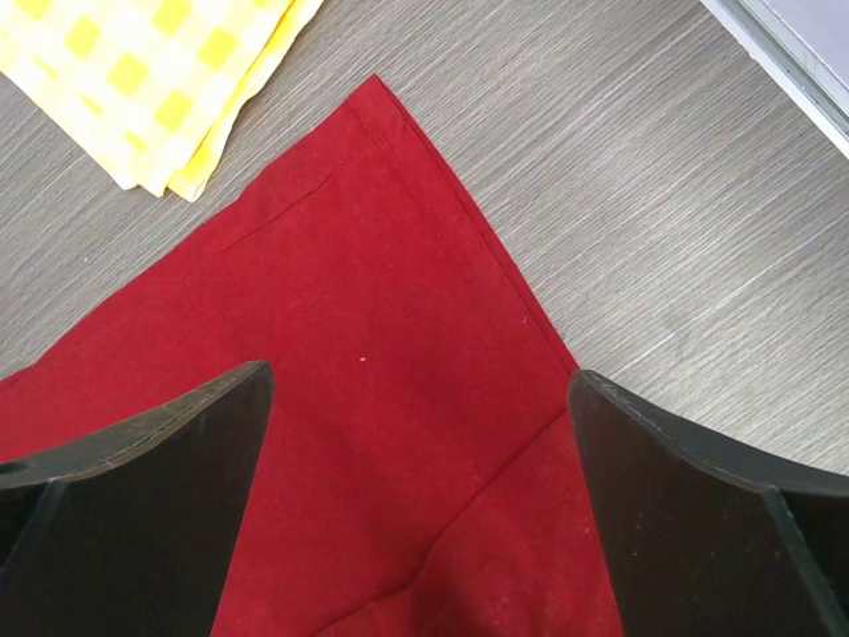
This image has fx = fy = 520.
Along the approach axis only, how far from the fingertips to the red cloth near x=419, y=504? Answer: 1.3 in.
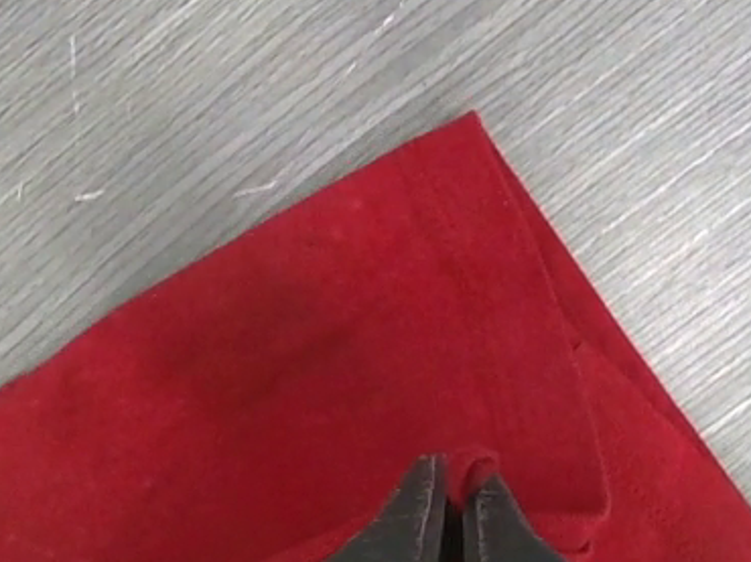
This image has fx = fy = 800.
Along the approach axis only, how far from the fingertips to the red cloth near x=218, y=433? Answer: 2.3 in.
